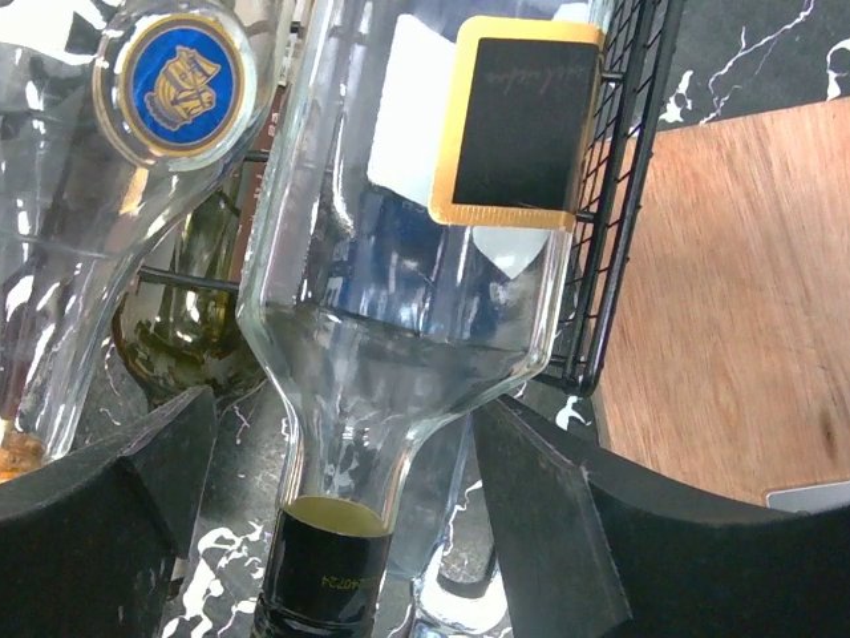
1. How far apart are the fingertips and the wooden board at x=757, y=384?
Approximately 21.9cm.
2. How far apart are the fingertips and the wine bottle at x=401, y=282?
Approximately 4.8cm.
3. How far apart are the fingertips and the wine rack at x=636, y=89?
Approximately 11.6cm.
